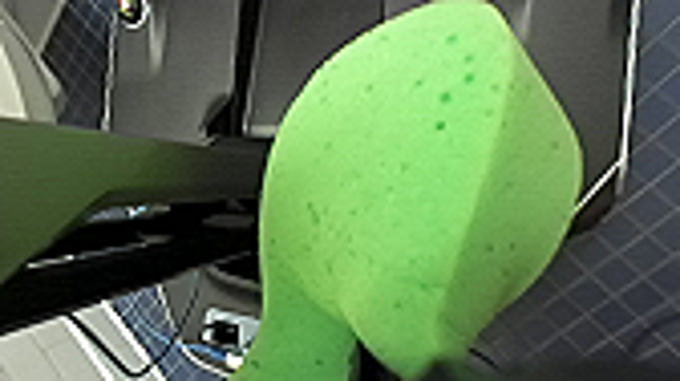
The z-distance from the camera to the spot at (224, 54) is 45.8 cm.
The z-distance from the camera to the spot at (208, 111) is 46.1 cm.
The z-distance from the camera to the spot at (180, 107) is 48.3 cm.
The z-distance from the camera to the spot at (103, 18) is 89.6 cm.
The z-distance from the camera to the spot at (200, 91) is 47.1 cm.
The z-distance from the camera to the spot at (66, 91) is 97.7 cm.
